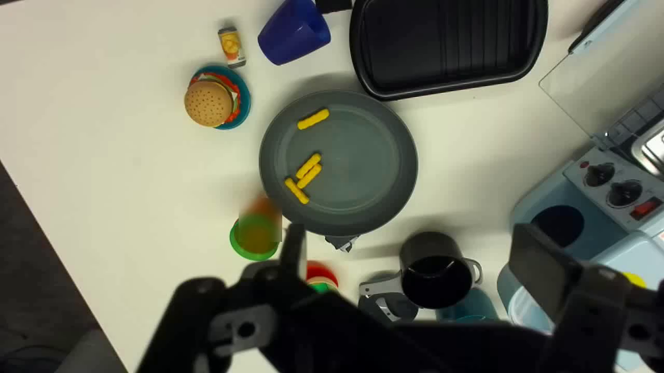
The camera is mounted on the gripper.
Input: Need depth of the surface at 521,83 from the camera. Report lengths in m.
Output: 0.56 m
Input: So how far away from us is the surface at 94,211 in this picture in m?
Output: 0.72 m
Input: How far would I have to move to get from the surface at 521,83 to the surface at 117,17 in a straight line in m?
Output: 0.60 m
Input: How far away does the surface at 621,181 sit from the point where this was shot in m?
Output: 0.50 m
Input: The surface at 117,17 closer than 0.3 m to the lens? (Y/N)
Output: N
